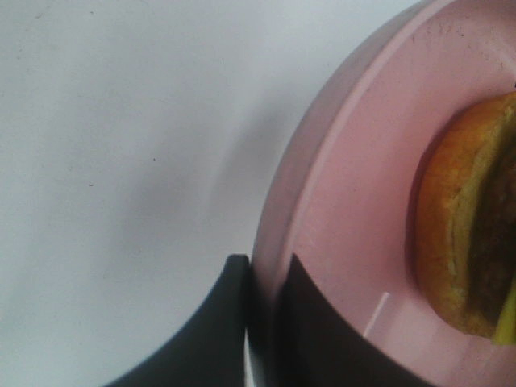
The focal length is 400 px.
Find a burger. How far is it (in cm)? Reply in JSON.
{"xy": [468, 226], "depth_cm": 14.7}
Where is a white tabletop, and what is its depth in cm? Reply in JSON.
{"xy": [122, 160], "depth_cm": 22.3}
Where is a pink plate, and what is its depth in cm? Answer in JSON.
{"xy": [347, 201], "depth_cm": 14.2}
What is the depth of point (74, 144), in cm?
21.0
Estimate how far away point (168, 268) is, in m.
0.23
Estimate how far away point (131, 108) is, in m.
0.23
